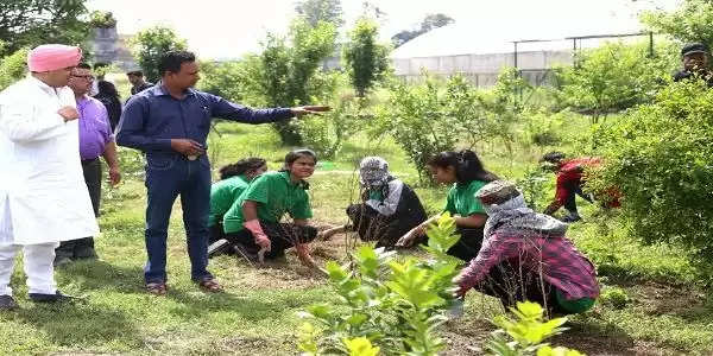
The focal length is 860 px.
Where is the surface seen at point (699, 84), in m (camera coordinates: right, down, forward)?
(1.92, -0.52, 4.79)

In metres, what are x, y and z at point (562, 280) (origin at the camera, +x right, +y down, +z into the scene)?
(1.00, 0.50, 4.15)

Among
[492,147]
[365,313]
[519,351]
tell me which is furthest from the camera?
[492,147]

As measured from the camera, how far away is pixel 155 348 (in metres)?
3.95

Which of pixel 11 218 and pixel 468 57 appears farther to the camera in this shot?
pixel 468 57

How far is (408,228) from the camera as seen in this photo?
633 centimetres

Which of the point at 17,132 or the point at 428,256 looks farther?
the point at 428,256

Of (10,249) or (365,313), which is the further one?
(10,249)

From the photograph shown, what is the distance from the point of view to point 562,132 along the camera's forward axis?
1381 centimetres

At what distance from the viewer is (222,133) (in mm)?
18266

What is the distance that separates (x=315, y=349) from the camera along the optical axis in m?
2.13

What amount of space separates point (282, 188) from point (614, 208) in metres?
2.20

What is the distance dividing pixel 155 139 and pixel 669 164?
2.74 meters

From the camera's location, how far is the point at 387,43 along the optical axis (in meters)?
25.1

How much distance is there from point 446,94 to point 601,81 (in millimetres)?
4256

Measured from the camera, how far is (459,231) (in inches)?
203

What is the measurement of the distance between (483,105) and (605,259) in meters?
6.64

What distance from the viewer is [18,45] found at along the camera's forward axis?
39.4 ft

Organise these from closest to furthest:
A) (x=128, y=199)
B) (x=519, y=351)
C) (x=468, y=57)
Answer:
(x=519, y=351), (x=128, y=199), (x=468, y=57)

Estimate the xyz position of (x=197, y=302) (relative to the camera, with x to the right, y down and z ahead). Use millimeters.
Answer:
(-887, 694, 4785)

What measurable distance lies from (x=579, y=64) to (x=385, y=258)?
14683mm

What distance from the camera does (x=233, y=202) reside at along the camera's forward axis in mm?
6422

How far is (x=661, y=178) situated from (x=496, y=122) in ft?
23.8
